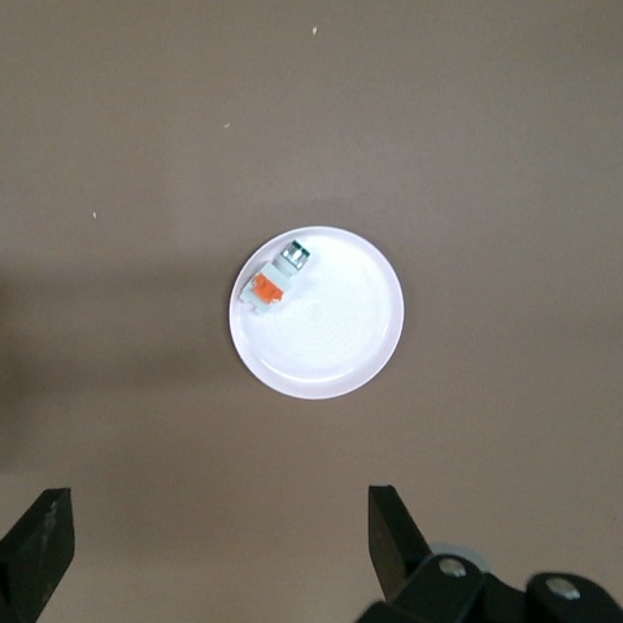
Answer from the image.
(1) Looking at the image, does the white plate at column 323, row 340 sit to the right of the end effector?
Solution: Yes
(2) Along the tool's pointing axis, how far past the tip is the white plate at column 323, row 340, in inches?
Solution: 15.3 inches.
